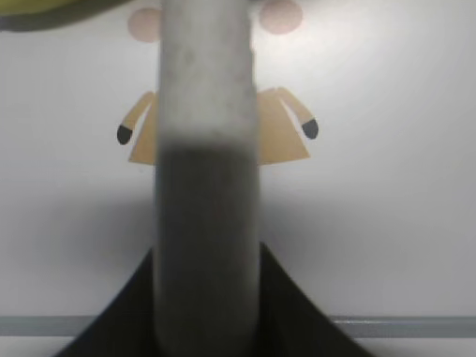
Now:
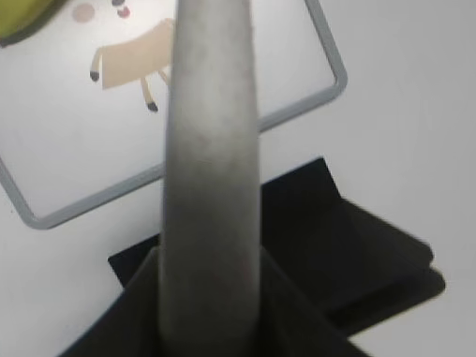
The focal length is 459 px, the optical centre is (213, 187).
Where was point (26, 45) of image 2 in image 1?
[36, 40]
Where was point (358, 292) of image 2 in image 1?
out of view
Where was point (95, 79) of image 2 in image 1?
[122, 139]
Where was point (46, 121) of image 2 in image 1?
[20, 170]
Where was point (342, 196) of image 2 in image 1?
out of view
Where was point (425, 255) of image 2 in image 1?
out of view
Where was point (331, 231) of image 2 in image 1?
out of view
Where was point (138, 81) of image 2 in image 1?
hidden
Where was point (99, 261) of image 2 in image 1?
out of view
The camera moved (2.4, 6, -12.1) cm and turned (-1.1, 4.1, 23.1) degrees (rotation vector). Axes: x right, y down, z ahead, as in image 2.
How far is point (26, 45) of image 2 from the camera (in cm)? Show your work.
Match in image 1: (36, 40)
Lens distortion: small
Without the rotation = (36, 40) rotated by (1.1, -4.1, -23.1) degrees = (-51, 117)
Disparity in x = -51 - 26 = -77 px
Pixels from centre = -51 - 213 = -264 px
Depth = (focal length * move right - pixels from centre * move ahead) / disparity = (459 * 2.4 - (-264) * (-12.1)) / (-77) = (1101.6 - 3194.4) / (-77) = -2092.8 / (-77) = 27.2 cm
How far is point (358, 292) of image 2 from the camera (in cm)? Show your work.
Match in image 1: out of view, so can't triangulate
Estimated depth ≈ 18.5 cm
